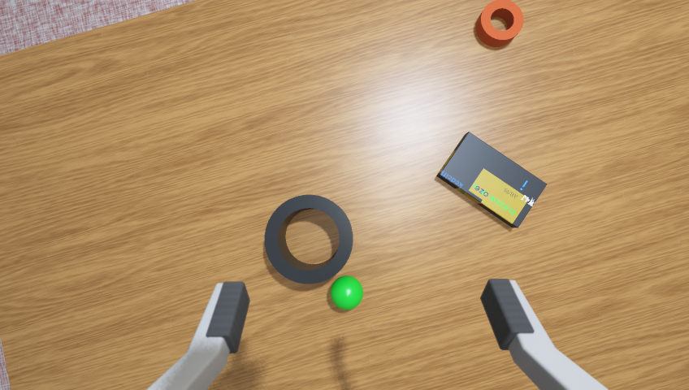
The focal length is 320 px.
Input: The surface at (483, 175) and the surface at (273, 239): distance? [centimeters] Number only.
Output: 28.7
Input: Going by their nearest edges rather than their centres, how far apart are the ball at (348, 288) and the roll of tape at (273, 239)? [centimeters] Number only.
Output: 0.9
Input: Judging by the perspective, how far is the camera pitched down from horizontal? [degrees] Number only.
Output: 86
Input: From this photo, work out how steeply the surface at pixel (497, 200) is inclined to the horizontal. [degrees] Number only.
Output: 0
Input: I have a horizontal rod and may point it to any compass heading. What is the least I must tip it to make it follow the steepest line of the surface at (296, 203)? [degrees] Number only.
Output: 0
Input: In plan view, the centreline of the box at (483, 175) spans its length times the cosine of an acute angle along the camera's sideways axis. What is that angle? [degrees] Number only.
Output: 35
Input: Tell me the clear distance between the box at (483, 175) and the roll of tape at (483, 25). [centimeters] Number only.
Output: 13.3
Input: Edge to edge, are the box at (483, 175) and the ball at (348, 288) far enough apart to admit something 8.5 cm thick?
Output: yes
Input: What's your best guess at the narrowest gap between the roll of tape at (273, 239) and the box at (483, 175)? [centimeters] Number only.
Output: 13.5
